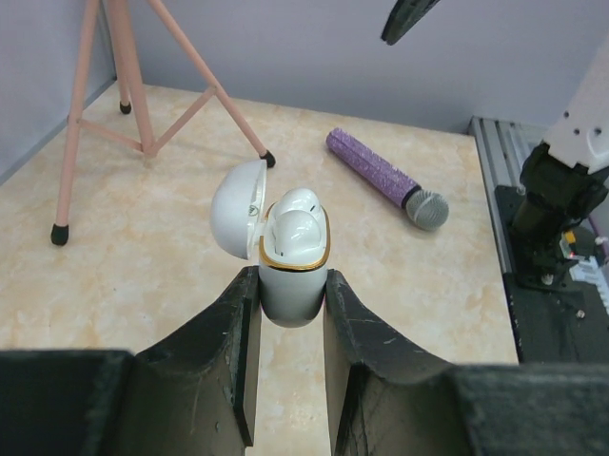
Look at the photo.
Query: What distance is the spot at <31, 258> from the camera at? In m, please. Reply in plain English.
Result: Seen from the camera, the spot at <31, 258> lies at a depth of 0.487 meters.
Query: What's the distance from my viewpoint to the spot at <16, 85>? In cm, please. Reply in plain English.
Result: The spot at <16, 85> sits 61.7 centimeters from the camera.
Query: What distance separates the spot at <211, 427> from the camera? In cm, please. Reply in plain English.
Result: The distance from the camera to the spot at <211, 427> is 6.0 centimeters.
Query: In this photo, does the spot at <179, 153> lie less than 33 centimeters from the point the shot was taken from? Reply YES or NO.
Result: NO
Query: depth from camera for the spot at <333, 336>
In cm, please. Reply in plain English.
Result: The camera is separated from the spot at <333, 336> by 9.9 centimeters.
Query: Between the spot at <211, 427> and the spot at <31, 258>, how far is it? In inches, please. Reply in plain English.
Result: The actual distance between the spot at <31, 258> and the spot at <211, 427> is close to 21.0 inches.
